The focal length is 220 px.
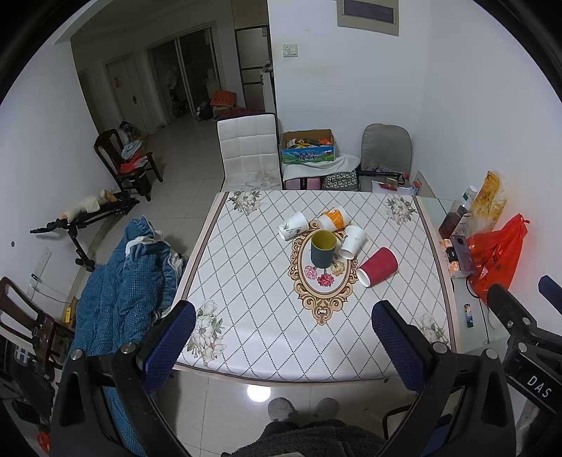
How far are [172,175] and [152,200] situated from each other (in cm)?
48.8

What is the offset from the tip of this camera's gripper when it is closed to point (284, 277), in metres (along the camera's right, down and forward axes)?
(0.006, 0.081, 0.503)

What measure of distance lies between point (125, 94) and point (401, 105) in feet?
15.134

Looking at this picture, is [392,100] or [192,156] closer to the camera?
[392,100]

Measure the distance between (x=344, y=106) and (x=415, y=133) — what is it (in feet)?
1.804

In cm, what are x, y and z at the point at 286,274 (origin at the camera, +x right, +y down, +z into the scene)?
(1.1, 10.7, 63.9)

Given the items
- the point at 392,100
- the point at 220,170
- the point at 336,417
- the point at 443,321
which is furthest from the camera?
the point at 220,170

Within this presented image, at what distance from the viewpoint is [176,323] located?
8.7 centimetres

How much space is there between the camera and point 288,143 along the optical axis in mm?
1390

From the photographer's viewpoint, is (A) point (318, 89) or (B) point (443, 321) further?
(A) point (318, 89)

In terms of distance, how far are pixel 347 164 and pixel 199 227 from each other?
133.1 centimetres

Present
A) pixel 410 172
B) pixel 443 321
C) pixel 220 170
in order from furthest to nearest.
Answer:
pixel 220 170 > pixel 410 172 > pixel 443 321

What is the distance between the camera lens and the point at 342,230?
28.76 inches

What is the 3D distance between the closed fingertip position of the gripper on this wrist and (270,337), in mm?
451

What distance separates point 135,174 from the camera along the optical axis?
1847 millimetres

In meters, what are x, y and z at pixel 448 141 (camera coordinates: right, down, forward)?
(0.898, -0.529, 0.821)

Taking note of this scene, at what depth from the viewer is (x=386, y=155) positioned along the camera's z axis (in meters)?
1.324

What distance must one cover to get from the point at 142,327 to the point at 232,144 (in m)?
1.242

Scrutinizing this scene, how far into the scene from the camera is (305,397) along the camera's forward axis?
945 millimetres

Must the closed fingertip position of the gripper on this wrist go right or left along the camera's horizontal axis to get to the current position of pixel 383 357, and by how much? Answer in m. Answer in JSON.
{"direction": "right", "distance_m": 0.261}

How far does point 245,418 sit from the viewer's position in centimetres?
87.0

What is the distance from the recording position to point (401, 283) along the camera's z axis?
1.914ft

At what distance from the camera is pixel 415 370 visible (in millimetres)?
64

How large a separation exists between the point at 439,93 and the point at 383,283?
113.7cm

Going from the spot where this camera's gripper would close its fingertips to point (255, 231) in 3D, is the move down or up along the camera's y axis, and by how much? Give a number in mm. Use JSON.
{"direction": "up", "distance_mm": 59}

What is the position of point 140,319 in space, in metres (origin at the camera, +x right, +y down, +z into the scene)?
(-0.704, 0.399, 0.846)

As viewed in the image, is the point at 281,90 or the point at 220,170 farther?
the point at 220,170
